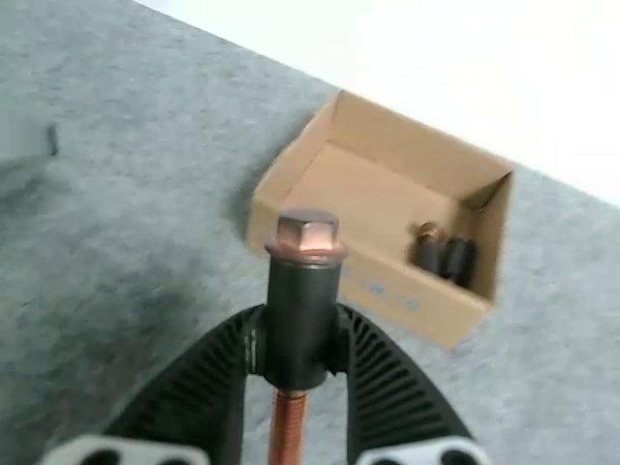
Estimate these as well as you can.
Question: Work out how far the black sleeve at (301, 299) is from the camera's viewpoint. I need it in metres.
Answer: Relative to the camera, the black sleeve at (301, 299) sits at a depth of 0.106 m.

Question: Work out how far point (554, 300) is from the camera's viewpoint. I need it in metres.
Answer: Relative to the camera, point (554, 300) sits at a depth of 0.326 m.

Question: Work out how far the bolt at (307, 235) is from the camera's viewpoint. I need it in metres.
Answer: Relative to the camera, the bolt at (307, 235) sits at a depth of 0.098 m.

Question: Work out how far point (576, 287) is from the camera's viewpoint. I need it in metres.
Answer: Relative to the camera, point (576, 287) sits at a depth of 0.342 m.

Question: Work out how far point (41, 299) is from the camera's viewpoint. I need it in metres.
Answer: Relative to the camera, point (41, 299) sits at a depth of 0.234 m.

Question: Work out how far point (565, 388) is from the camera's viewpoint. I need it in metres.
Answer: Relative to the camera, point (565, 388) sits at a depth of 0.276 m.

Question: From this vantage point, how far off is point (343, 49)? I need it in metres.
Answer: In camera coordinates, point (343, 49) has a depth of 0.423 m.

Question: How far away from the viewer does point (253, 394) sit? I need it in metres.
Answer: In camera coordinates, point (253, 394) has a depth of 0.228 m.

